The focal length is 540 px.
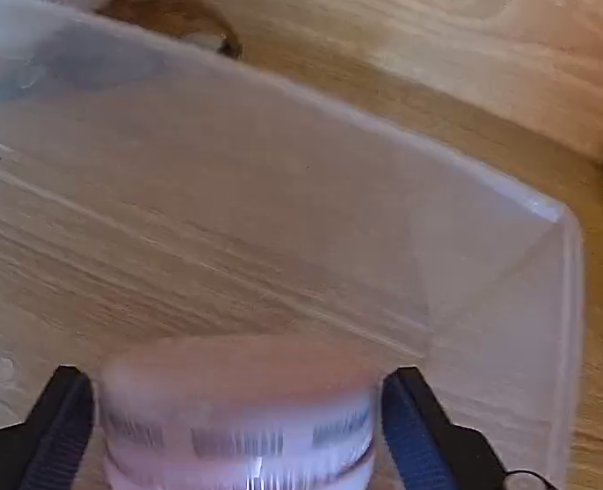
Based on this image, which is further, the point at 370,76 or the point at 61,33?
the point at 370,76

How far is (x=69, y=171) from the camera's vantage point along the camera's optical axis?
18.9 cm

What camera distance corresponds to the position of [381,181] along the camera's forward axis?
0.467ft

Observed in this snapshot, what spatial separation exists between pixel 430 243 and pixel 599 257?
0.137 meters

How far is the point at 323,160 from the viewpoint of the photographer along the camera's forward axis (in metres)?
0.144

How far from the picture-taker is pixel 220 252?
0.185m

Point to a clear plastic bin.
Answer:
[569, 274]

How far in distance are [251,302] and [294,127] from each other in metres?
0.066

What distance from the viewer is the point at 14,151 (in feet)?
0.614

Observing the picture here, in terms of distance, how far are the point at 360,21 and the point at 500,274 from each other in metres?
0.154

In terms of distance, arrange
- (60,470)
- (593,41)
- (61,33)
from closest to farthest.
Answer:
(60,470), (61,33), (593,41)

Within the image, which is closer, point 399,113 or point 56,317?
point 56,317

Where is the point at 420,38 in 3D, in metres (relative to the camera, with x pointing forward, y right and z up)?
(0.248, 0.060, 0.100)

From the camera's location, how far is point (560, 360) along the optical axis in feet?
0.358

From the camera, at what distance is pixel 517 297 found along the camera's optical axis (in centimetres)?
14.0

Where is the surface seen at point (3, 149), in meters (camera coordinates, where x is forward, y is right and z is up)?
(0.187, -0.116, 0.038)

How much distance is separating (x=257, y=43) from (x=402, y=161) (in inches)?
5.98

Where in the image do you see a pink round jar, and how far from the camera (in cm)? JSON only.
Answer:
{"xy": [239, 437], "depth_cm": 8.6}

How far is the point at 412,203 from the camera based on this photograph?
145mm
